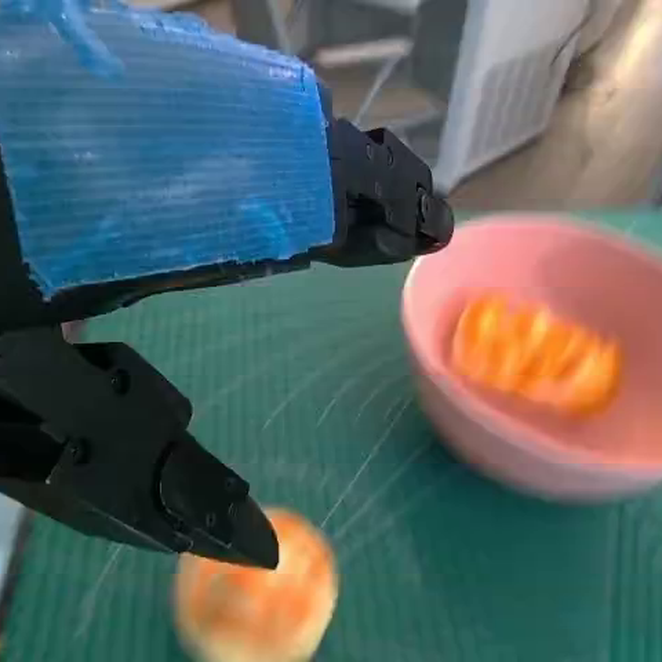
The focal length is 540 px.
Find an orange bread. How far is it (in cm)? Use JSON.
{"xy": [533, 355], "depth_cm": 34.2}
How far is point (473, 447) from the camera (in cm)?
29.2
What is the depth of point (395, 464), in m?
0.344
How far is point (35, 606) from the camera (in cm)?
27.6
